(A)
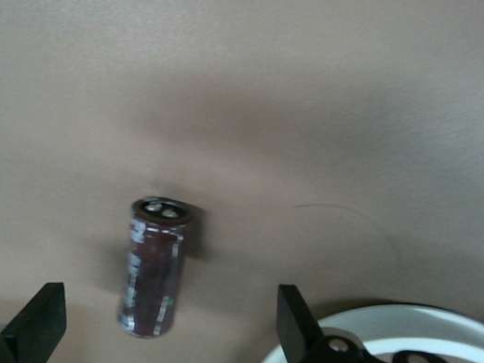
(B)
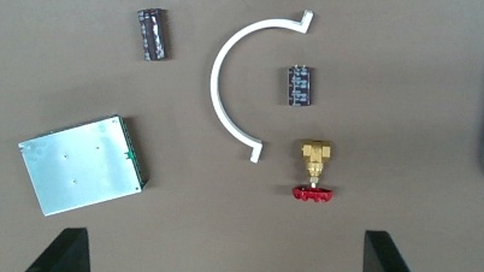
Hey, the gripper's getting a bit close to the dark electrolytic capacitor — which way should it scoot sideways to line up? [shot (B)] left
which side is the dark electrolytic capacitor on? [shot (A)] left
